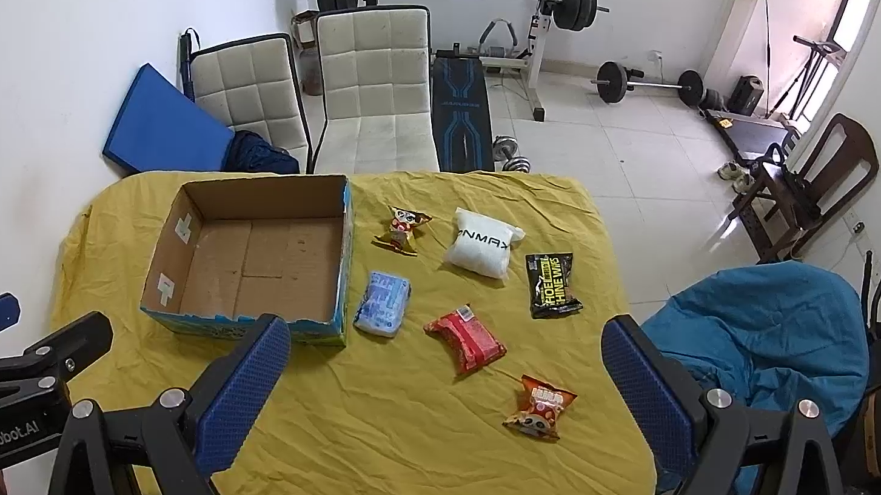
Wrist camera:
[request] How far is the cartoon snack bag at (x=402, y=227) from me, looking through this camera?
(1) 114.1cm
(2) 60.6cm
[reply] (2) 60.6cm
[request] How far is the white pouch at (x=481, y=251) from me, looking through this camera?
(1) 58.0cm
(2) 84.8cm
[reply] (1) 58.0cm
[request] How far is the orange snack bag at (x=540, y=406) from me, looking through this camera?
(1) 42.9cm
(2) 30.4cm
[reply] (1) 42.9cm
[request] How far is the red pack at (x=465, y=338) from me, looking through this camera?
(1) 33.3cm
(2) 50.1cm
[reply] (2) 50.1cm
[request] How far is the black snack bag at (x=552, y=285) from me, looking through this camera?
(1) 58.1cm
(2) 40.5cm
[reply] (1) 58.1cm
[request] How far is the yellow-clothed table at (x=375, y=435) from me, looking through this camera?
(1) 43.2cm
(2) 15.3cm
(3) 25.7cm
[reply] (1) 43.2cm
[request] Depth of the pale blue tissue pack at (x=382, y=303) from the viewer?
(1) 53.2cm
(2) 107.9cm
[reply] (1) 53.2cm
